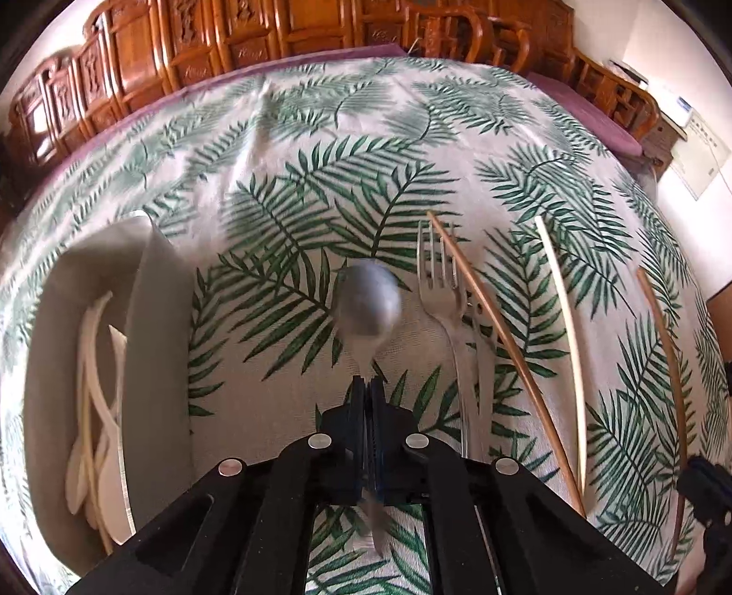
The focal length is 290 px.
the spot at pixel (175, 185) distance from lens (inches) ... 8
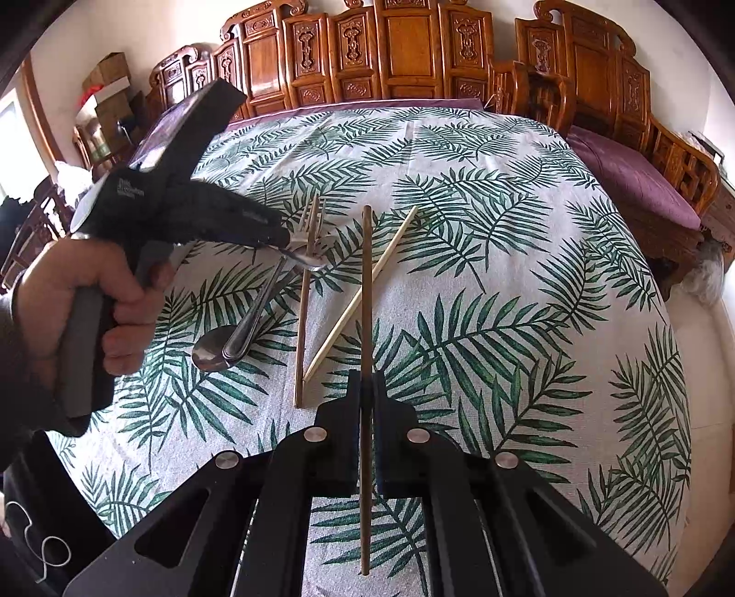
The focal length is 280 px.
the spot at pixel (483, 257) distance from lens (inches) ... 9
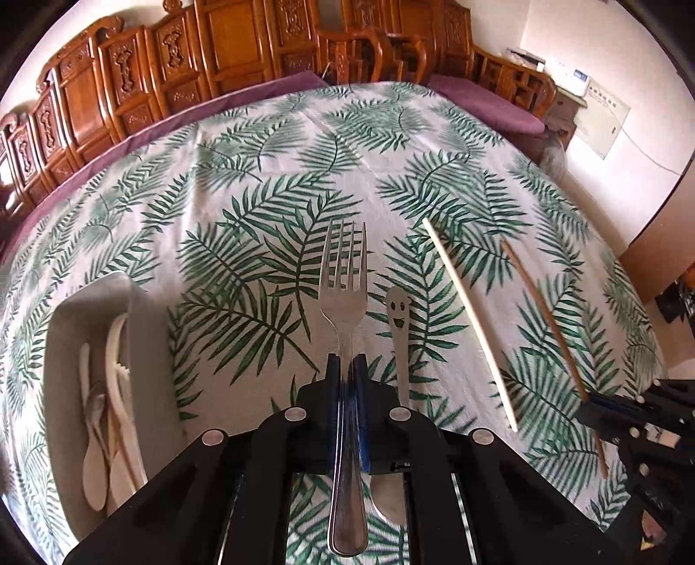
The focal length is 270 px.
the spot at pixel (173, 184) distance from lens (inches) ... 11
